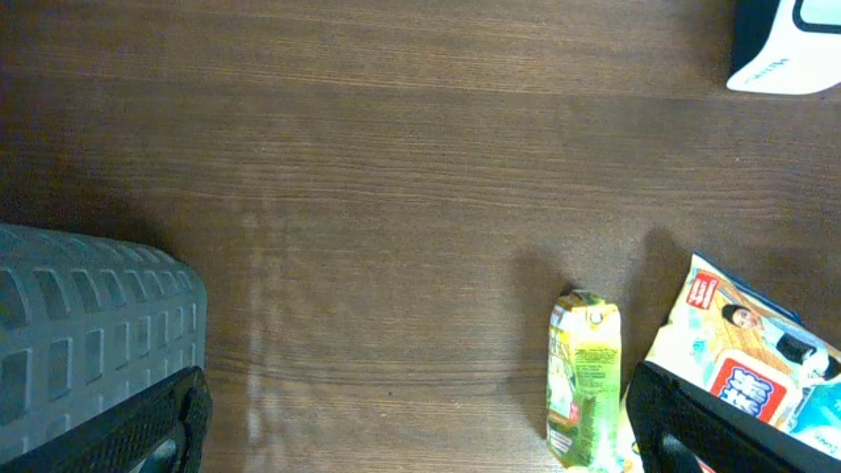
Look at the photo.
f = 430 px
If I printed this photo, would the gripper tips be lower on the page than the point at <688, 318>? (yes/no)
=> yes
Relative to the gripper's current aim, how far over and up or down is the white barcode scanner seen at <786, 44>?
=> right: 28.7cm, up: 6.3cm
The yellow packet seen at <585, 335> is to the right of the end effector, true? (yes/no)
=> yes
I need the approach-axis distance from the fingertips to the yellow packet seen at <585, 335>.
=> 19.5cm
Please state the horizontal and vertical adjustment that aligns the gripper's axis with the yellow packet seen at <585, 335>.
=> right: 12.8cm, down: 14.3cm
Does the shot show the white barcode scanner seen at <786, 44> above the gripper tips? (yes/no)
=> yes
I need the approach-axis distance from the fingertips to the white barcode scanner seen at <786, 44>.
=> 29.6cm
